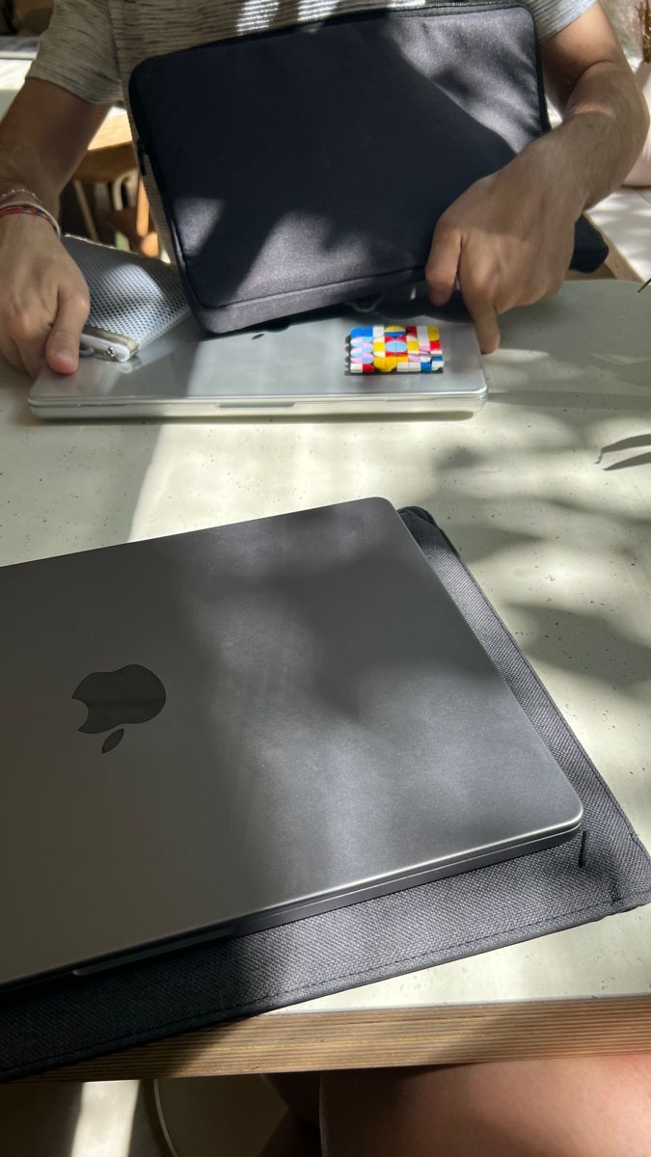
1. Depth-wise, how much farther is the spot at pixel x=453, y=267 than the apple logo located at x=120, y=700 in cm?
about 25.8 cm
2. I want to know how far the gray mesh pouch located at x=126, y=297 is from the camera. Report lengths in cm.
about 87.9 cm
3. What's the depth to the laptop lid located at x=269, y=375 in cm?
about 82.4 cm
4. Who's farther from the camera here, the spot at pixel x=13, y=652 or the colorful sticker on laptop?
the colorful sticker on laptop
5. Q: distance between the colorful sticker on laptop located at x=395, y=349 and the gray mesh pouch located at x=126, y=297 in cm?
about 20.0 cm
6. What's the distance from my viewpoint to the spot at pixel x=517, y=140 in cm?
about 90.7 cm
7. need distance the apple logo located at x=120, y=700 to the spot at pixel x=517, y=140
Report lengths in cm.
about 54.4 cm
8. How far are the laptop lid located at x=269, y=375 and the spot at pixel x=453, y=267 from each other in cm?
about 14.9 cm
